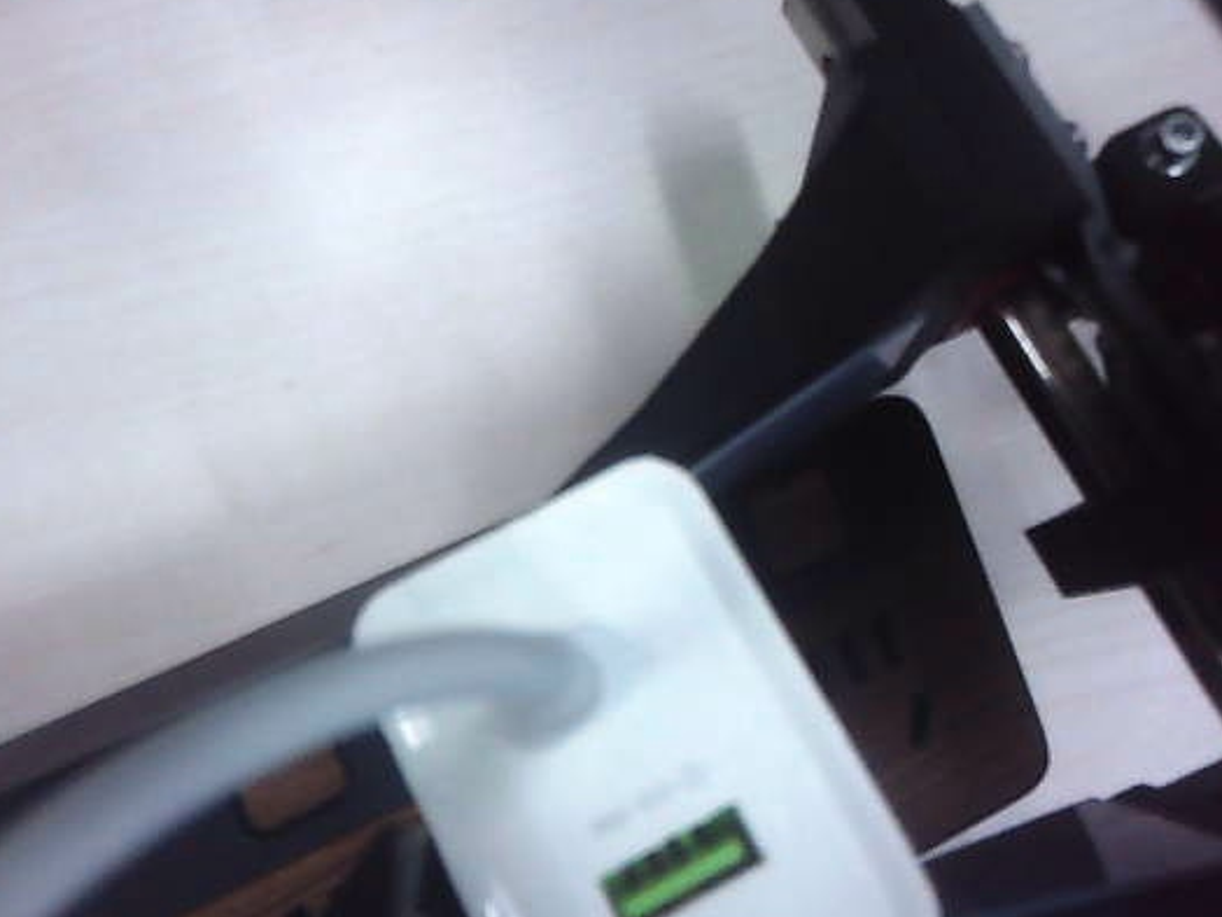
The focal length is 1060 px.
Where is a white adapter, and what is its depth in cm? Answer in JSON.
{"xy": [705, 831], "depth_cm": 8.1}
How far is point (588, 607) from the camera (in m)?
0.084
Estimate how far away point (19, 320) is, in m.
0.166
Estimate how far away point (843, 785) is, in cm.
8.2
